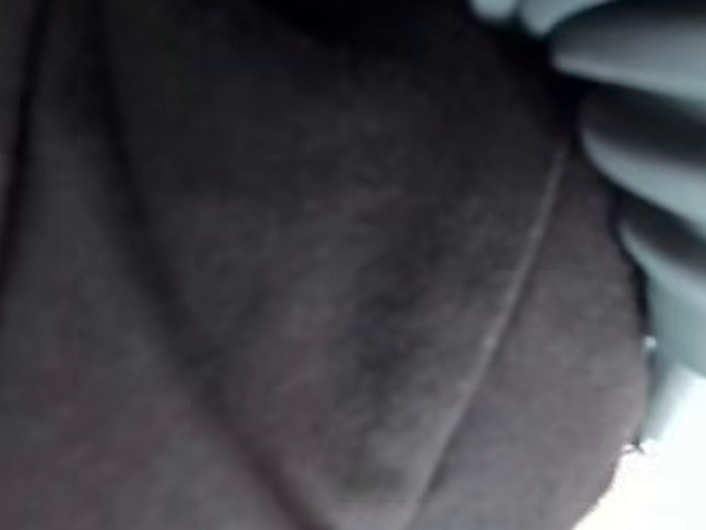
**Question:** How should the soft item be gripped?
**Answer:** Pinch a fold or edge gently

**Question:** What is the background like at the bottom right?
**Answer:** It is a very bright, nearly white area with no clear detail.

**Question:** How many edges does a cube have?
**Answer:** A cube has twelve edges.

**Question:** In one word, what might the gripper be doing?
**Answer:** Grasping

**Question:** Camera distance of the black cloth at <264, 351>? In inches, please. Roughly is fine. Say it as you would aloud.
**Answer:** Four inches.

